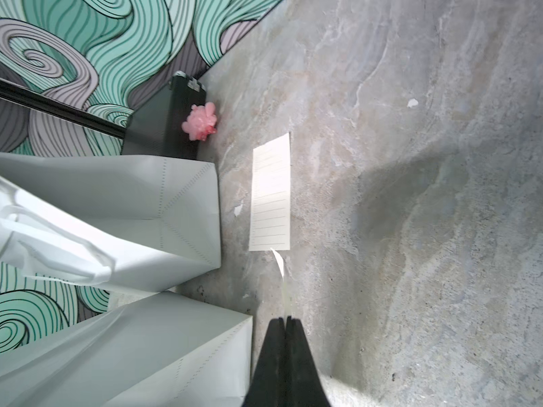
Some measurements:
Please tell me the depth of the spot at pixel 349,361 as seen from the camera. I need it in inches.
7.6
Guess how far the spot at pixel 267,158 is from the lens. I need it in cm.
31.1
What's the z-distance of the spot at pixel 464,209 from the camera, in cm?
16.4
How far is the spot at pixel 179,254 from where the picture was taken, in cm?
29.0
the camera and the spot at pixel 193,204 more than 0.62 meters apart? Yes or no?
No
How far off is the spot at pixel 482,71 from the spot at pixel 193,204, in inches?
13.3
